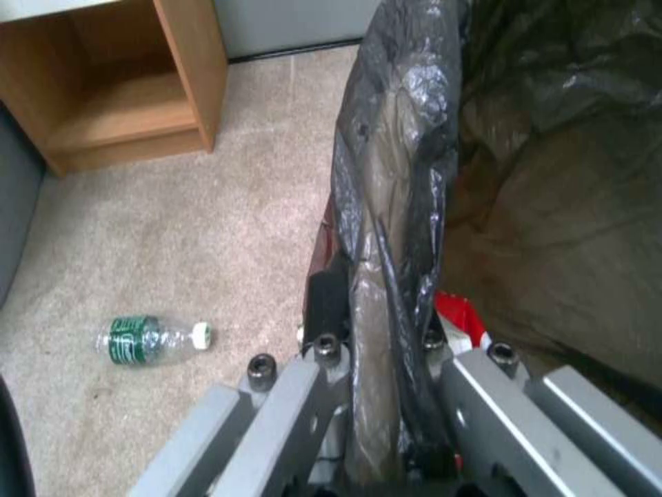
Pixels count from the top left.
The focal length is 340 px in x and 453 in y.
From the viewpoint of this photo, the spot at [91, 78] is 967 mm away.
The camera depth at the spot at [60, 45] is 896 mm.
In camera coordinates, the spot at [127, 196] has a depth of 815 mm.
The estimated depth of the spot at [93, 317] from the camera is 649 mm.
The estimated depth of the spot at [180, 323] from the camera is 609 mm.
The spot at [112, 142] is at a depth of 833 mm.
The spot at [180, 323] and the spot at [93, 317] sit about 193 mm from each other.
